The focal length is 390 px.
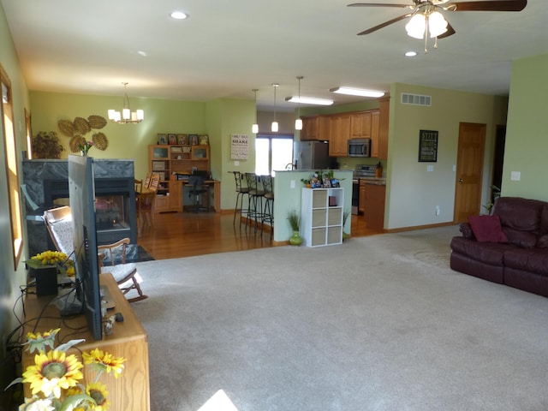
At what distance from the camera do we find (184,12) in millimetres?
3414

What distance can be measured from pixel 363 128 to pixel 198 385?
7.46 metres

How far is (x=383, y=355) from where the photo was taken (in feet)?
9.13

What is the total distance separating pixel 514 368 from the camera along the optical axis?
8.66ft

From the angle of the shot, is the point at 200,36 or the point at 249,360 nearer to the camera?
the point at 249,360

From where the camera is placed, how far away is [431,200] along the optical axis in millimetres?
7461

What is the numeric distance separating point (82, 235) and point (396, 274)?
3.90m

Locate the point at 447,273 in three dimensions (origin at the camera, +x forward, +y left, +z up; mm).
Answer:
(4734, -2081, -817)

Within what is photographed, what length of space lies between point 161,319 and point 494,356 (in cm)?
257

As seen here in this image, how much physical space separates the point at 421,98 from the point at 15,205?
249 inches

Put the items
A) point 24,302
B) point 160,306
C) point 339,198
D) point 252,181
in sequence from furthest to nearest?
point 252,181 > point 339,198 > point 160,306 > point 24,302

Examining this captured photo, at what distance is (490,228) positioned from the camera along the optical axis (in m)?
4.72

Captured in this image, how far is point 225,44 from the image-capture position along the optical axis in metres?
4.40

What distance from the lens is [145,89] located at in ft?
25.5

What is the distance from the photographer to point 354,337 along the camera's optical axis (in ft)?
10.0

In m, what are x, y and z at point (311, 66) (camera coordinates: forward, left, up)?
(5.50, -0.52, 1.94)

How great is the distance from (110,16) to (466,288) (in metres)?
4.43

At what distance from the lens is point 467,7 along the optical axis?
2674 millimetres

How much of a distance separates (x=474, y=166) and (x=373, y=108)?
102 inches

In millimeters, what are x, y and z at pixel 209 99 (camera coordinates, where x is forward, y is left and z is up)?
(9266, 1518, 2484)

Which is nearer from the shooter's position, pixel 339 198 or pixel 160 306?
pixel 160 306

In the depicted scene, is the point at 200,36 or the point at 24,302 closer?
the point at 24,302

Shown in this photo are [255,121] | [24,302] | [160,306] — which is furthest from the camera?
[255,121]
